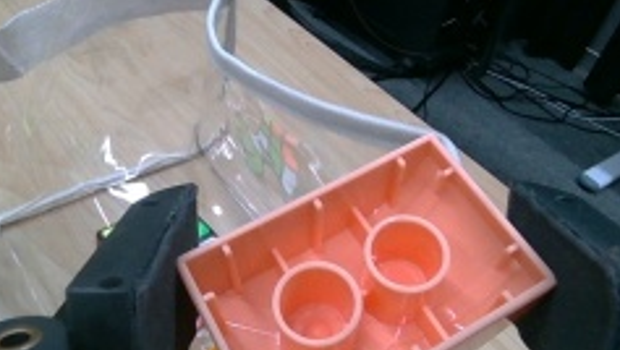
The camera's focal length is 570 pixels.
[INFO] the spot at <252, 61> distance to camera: 56 cm.
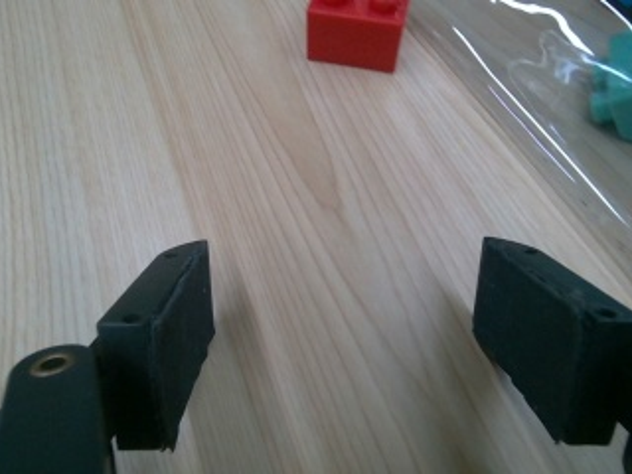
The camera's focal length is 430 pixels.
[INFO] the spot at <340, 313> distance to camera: 11 cm.
